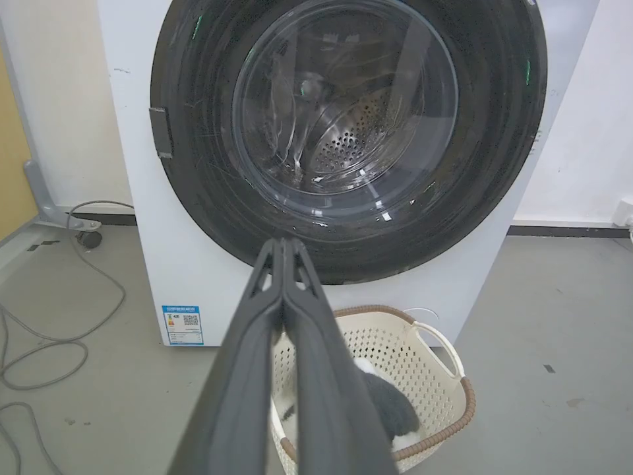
Need depth of point 30,331 from the camera. Measure in mm.
approx. 671 mm
How far is the perforated drum at 347,139 from point 572,247 in mm?
approx. 1121 mm
Which is closer to where the photo was taken from, the perforated drum at 347,139 or point 111,301?
the perforated drum at 347,139
